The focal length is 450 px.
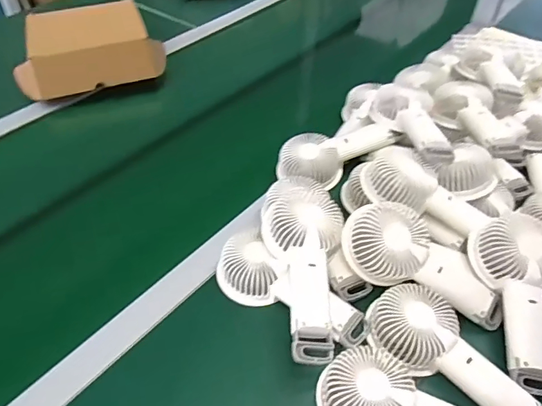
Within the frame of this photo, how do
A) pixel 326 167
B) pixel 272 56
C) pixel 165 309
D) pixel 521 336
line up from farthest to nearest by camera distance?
1. pixel 272 56
2. pixel 326 167
3. pixel 165 309
4. pixel 521 336

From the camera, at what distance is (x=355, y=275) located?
1.614 feet

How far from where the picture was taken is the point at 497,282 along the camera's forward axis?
47.8 centimetres

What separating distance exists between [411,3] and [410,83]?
1401mm

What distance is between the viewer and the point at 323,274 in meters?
0.463

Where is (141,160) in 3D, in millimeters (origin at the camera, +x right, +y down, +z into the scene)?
(-299, -98, 1015)

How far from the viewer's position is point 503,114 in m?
0.681

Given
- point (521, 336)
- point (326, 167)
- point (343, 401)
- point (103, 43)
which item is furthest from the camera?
point (103, 43)

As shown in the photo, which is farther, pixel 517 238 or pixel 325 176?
pixel 325 176

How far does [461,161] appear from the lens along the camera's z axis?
55.5 centimetres

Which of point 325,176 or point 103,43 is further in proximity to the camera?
point 103,43

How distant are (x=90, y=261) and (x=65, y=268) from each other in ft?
0.195

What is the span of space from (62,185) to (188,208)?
1.083ft

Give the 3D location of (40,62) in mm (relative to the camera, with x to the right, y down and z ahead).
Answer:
(-382, -233, 725)

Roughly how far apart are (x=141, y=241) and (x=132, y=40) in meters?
0.462

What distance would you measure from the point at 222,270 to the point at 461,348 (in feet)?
0.839

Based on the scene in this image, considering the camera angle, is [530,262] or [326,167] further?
[326,167]

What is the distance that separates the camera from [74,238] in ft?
2.951

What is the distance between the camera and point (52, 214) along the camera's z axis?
85.4cm

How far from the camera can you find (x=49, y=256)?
851 millimetres

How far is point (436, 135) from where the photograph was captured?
568mm

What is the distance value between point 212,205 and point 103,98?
1.436 ft

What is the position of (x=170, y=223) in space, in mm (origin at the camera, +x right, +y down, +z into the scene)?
(-249, 50, 1097)
